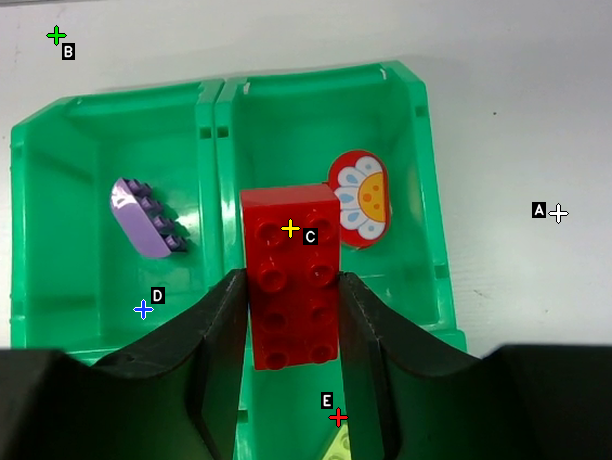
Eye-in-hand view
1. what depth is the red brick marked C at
Around 5.3 inches
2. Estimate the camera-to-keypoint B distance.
Around 13.0 inches
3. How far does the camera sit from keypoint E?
Around 11.3 inches
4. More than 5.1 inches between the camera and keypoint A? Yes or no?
Yes
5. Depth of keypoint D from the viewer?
Around 11.9 inches
